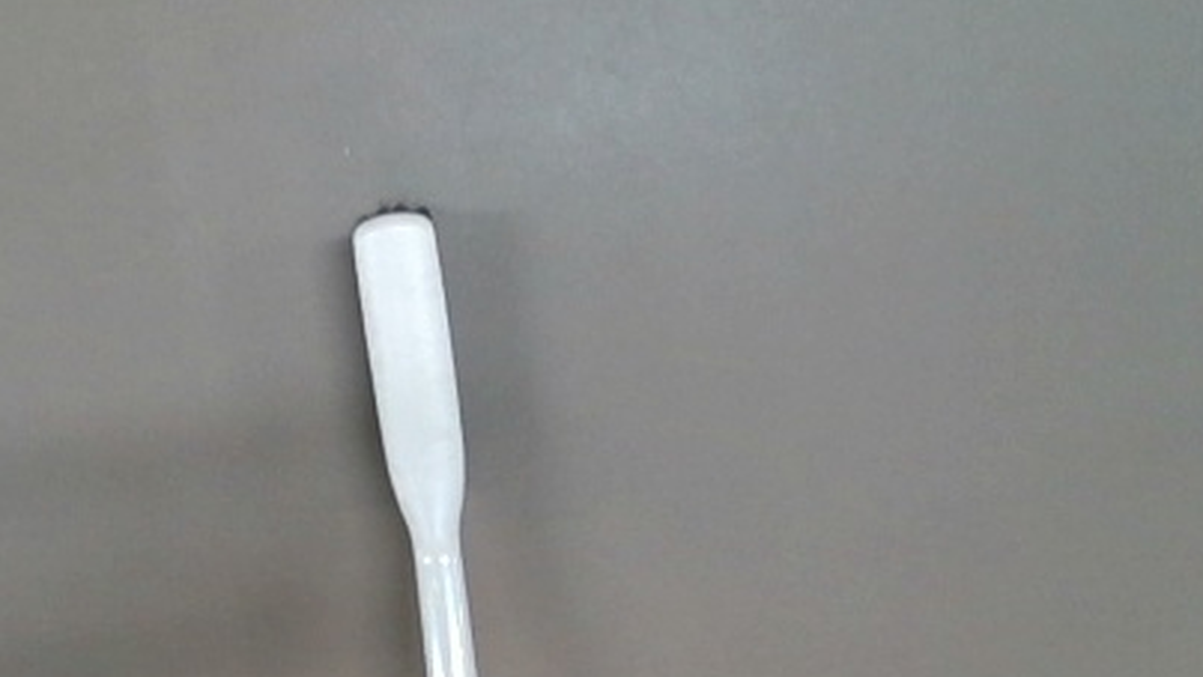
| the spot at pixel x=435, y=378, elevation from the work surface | 4 cm |
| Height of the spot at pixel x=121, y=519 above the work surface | 0 cm |
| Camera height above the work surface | 60 cm |
